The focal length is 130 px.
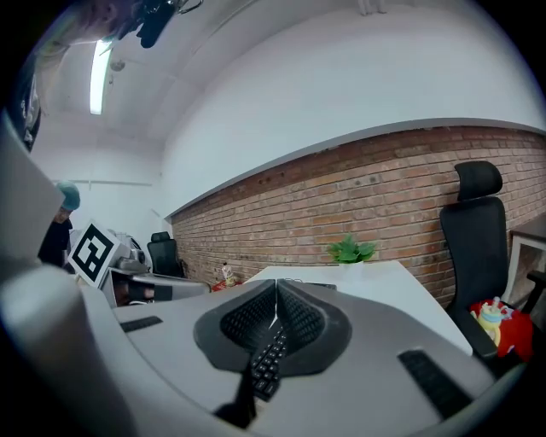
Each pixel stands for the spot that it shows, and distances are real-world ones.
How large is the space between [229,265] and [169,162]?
223.5cm

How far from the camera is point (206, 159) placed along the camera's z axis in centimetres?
115.3

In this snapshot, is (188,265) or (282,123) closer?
(282,123)

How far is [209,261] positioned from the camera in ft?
4.67

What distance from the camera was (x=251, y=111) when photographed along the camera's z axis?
83.7 centimetres

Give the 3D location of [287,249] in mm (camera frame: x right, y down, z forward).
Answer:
(86, 223, 871)

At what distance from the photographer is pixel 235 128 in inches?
36.29

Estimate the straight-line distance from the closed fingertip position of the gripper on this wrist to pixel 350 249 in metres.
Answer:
0.48

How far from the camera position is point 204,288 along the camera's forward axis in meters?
0.15

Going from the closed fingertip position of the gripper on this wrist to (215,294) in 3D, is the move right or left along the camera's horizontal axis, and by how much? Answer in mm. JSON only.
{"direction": "left", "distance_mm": 34}

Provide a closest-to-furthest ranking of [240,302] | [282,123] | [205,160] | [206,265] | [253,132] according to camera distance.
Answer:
1. [240,302]
2. [282,123]
3. [253,132]
4. [205,160]
5. [206,265]

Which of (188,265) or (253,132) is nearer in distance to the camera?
(253,132)

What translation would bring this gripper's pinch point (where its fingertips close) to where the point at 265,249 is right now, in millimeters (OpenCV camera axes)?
(-66, 196, 863)

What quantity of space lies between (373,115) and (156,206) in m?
3.33

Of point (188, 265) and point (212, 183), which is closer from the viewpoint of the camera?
point (212, 183)

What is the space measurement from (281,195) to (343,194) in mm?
406

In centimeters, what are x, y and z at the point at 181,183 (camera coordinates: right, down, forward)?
(-128.6, -45.5, 151.5)

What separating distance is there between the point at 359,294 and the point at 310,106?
96.5 cm

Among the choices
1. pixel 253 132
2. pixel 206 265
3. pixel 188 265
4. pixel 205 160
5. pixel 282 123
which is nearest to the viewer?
pixel 282 123

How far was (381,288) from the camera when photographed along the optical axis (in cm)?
36.9

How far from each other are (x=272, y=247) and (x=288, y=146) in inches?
26.94

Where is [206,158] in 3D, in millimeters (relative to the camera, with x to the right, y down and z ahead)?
(-686, -590, 1144)

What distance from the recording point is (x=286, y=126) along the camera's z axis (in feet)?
2.28

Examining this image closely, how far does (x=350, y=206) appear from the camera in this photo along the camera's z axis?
662mm

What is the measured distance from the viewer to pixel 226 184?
41.74 inches

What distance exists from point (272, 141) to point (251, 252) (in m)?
0.85

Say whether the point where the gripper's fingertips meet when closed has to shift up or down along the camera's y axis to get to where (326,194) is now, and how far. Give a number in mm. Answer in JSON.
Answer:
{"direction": "up", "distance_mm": 189}
